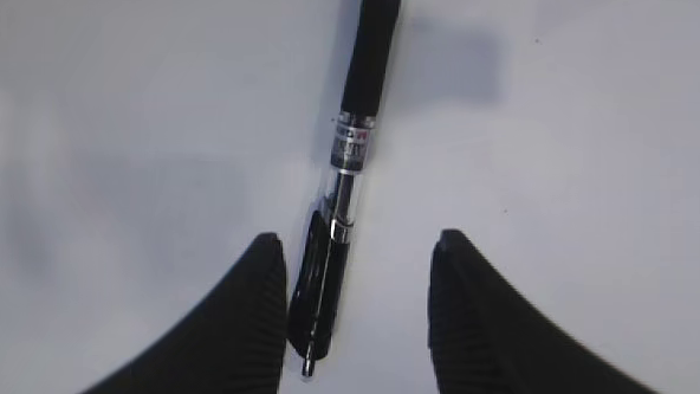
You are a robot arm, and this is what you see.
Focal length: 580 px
Query: Would the tool's pointing direction hit within 5 cm of the pen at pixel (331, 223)? Return a boolean.
Result: true
